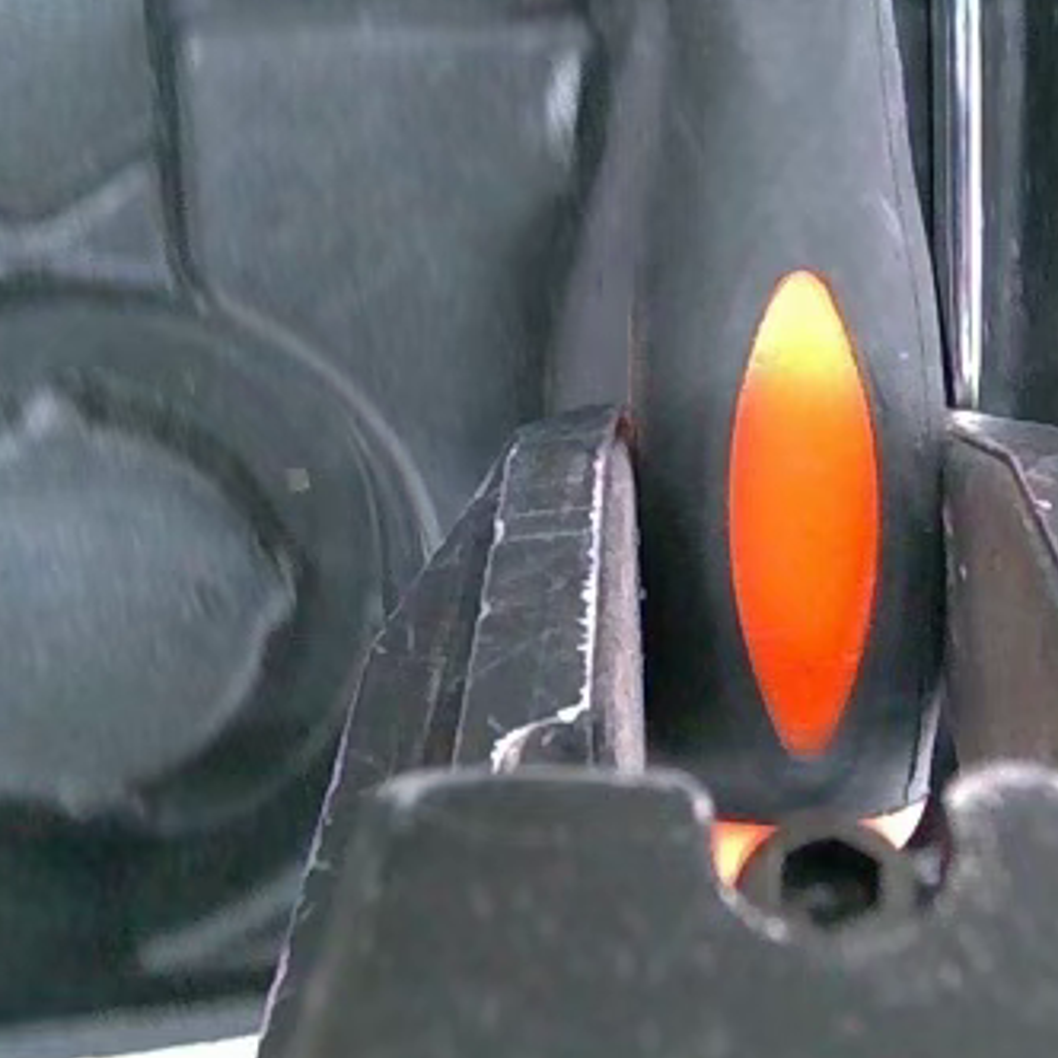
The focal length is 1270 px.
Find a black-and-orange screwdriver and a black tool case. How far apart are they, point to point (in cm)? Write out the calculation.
Black-and-orange screwdriver: pixel (785, 329), depth ≈ 8.3 cm
Black tool case: pixel (176, 17), depth ≈ 9.8 cm
Gap across the image ≈ 5.3 cm
Depth gap = 9.8 - 8.3 = 1.5 cm
Straight-line distance = √(gap across the image² + depth gap²) = √(5.3² + 1.5²) = 5.5 cm
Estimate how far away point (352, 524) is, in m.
0.110
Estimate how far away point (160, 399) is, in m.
0.104
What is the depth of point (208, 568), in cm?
10.9
